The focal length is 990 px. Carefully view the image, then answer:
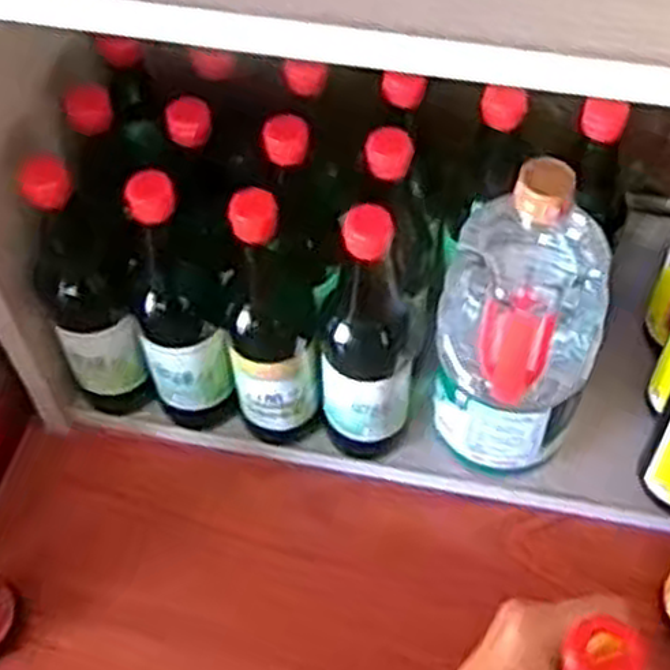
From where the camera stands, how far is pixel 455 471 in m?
0.807

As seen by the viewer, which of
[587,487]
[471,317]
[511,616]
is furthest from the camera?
[587,487]

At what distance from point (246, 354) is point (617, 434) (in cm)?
35.7

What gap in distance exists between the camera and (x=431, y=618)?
0.776 m

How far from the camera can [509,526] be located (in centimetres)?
78.7

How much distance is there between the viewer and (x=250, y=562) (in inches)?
32.00

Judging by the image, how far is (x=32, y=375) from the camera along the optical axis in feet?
2.602

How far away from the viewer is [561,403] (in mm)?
699

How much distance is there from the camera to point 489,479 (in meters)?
0.809

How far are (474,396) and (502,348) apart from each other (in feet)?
0.193

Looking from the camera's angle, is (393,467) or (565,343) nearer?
(565,343)

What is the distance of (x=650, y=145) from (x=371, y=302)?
280 mm

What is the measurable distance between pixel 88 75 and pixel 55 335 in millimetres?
199

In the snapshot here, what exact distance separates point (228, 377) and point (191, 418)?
78mm

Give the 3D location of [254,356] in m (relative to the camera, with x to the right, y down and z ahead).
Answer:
(-0.057, 0.015, 0.708)

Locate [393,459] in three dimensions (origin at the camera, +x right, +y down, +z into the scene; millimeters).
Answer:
(48, 100, 803)

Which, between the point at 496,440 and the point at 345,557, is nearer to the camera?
the point at 496,440

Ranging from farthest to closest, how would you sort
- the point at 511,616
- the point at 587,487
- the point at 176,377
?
the point at 587,487, the point at 176,377, the point at 511,616

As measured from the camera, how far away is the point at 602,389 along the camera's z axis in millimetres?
868

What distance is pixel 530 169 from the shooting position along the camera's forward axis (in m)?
0.571

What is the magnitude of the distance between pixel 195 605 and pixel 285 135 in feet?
1.274

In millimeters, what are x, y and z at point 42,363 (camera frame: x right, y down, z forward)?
(-229, 22, 789)

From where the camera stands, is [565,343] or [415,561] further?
[415,561]
